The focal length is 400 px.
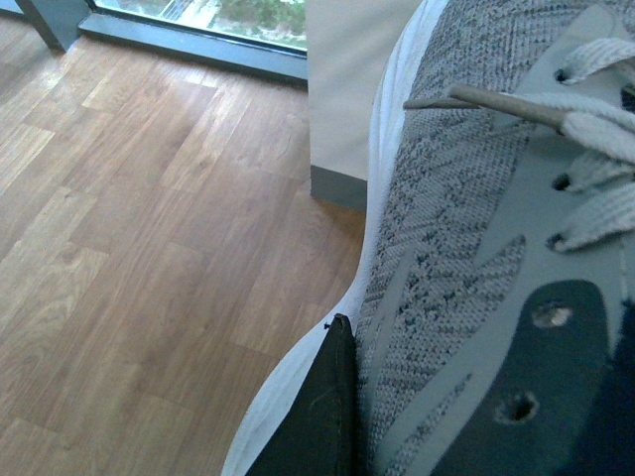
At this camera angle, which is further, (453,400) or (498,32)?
(498,32)

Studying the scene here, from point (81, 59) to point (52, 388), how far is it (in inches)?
35.35

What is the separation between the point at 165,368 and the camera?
27.87 inches

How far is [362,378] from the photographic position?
0.253ft

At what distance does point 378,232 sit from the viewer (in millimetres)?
102

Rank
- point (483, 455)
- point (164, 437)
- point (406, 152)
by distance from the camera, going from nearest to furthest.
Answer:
point (483, 455) → point (406, 152) → point (164, 437)

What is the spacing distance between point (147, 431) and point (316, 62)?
637mm

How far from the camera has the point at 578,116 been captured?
0.066 metres

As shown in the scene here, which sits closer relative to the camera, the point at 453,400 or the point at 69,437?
the point at 453,400

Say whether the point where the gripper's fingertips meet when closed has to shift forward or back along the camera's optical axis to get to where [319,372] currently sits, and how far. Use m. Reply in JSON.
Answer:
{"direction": "back", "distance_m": 0.023}

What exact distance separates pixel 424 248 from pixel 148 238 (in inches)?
33.40

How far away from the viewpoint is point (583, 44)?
8.1cm

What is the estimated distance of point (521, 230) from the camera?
0.068 metres

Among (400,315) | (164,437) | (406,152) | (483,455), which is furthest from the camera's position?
(164,437)

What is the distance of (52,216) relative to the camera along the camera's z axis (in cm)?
87.5

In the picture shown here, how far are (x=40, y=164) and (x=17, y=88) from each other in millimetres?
295

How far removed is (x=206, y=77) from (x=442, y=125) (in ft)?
3.643

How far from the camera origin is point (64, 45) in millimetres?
1093

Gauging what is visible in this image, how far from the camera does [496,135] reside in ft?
0.260

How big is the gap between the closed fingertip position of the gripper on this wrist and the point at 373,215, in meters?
0.035

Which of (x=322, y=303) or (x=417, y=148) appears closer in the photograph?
(x=417, y=148)

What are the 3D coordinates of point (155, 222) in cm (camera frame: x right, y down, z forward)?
(-35.1, -4.5, 85.7)

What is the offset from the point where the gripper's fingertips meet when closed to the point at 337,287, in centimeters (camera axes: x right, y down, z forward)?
(3.1, 6.4, 67.2)

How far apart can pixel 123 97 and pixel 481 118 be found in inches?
45.53

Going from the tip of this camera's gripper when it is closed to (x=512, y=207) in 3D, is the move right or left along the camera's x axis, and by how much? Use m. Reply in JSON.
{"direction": "right", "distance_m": 0.027}

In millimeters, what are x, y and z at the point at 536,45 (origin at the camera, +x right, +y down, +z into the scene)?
(48, -44, 86)

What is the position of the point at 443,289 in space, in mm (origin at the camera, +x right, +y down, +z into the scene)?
(23, 9, 74)
